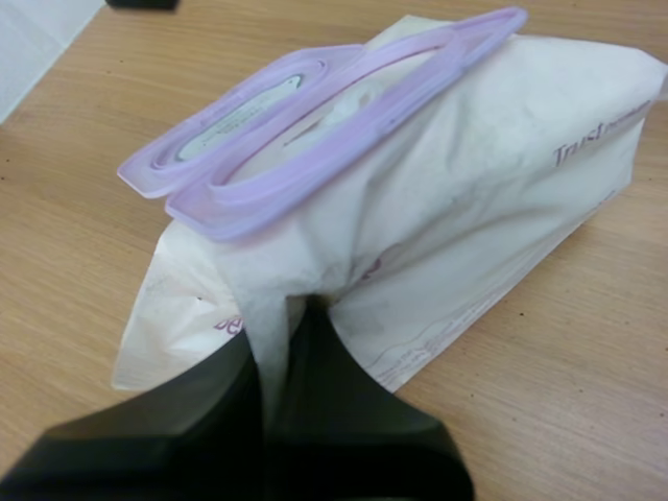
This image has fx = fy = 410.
Is the surface at (635, 97) at less than 10 cm from the camera? no
Pick the farther one: the surface at (529, 159) or the surface at (87, 160). the surface at (87, 160)
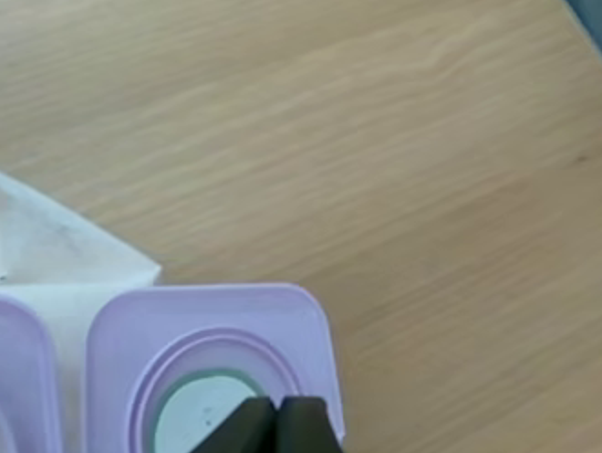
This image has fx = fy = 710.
Is the surface at (559, 216) at less than 20 cm from the camera? no
